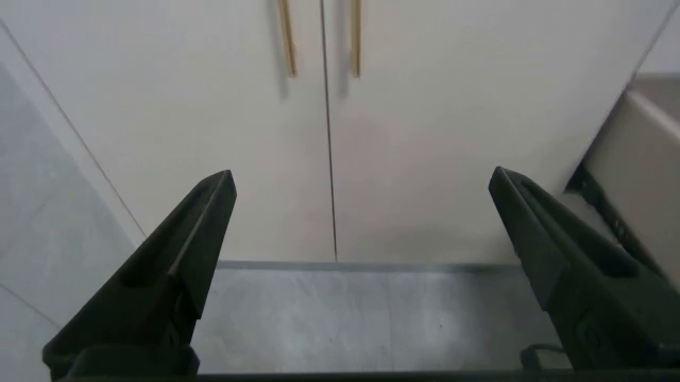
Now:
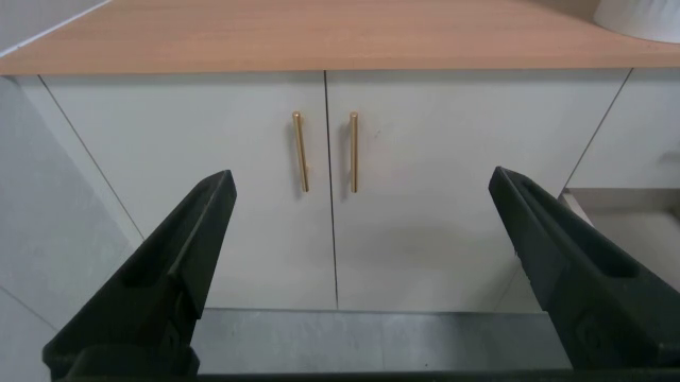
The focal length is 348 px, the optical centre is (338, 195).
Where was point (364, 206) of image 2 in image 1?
[369, 107]
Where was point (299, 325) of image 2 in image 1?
[292, 284]
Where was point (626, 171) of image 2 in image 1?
out of view
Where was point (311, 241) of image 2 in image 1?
[303, 162]
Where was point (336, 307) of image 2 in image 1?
[334, 258]
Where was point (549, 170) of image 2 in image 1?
[607, 47]
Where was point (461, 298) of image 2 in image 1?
[482, 246]
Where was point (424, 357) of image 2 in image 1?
[437, 318]
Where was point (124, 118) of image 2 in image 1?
out of view
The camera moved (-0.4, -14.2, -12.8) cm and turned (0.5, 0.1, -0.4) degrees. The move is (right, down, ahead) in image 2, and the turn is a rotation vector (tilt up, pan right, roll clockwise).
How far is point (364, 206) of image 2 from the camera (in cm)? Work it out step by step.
Same point in image 1: (369, 107)
Lens distortion: small
Without the rotation = (369, 107) rotated by (-0.5, -0.1, 0.4) degrees = (369, 110)
Shift in y = 110 - 206 = -96 px
Pixels from centre = 110 - 195 = -85 px
Depth = (focal length * move down - pixels from centre * move ahead) / shift = (348 * (-14.2) - (-85) * (-12.8)) / (-96) = (-4941.6 - 1088) / (-96) = -6029.6 / (-96) = 62.8 cm
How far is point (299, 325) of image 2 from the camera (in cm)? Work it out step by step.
Same point in image 1: (292, 284)
Lens distortion: small
Without the rotation = (292, 284) rotated by (-0.5, -0.1, 0.4) degrees = (291, 287)
Shift in y = 287 - 325 = -38 px
Pixels from centre = 287 - 195 = 92 px
Depth = (focal length * move down - pixels from centre * move ahead) / shift = (348 * (-14.2) - 92 * (-12.8)) / (-38) = (-4941.6 - (-1177.6)) / (-38) = -3764 / (-38) = 99.1 cm
